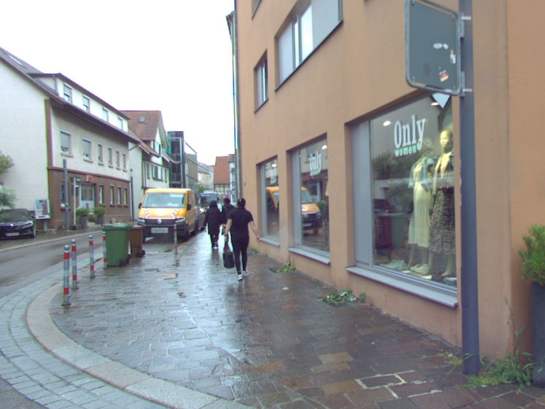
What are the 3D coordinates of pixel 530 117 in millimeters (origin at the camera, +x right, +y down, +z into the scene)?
(2093, -692, 3708)

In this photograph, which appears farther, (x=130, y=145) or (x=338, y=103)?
(x=130, y=145)

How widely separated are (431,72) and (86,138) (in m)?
33.2

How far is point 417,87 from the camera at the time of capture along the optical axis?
550 cm

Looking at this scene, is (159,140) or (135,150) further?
(159,140)

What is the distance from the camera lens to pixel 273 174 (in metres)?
13.4

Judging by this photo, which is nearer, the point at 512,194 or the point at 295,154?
the point at 512,194

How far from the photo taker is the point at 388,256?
23.3ft

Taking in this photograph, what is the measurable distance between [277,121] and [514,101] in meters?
8.63

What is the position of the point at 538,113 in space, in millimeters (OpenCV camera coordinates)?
(2174, -722, 3732)

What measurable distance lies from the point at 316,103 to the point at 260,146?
546cm

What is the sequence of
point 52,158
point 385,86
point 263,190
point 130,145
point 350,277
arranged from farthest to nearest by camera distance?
point 130,145 > point 52,158 > point 263,190 > point 350,277 > point 385,86

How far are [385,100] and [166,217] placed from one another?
50.3 feet

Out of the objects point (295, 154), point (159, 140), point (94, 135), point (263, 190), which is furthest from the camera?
point (159, 140)

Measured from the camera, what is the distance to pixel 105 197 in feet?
121

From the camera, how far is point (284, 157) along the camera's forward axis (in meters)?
11.5

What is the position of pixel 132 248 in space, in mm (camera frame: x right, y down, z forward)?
(-4134, 1287, 15023)

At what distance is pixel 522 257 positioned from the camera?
3.72m

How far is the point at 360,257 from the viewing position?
7359mm

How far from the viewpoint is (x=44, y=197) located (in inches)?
1085

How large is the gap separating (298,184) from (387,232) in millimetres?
3592

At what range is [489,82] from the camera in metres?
4.02

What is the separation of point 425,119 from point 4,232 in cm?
2267
